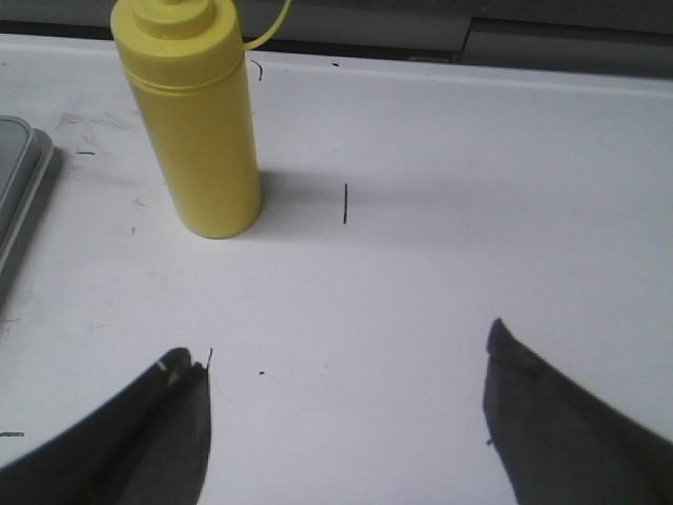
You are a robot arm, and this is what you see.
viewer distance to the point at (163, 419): 3.6 inches.
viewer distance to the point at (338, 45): 19.3 inches.
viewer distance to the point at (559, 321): 14.2 inches.
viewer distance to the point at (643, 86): 19.2 inches.
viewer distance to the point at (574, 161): 17.3 inches.
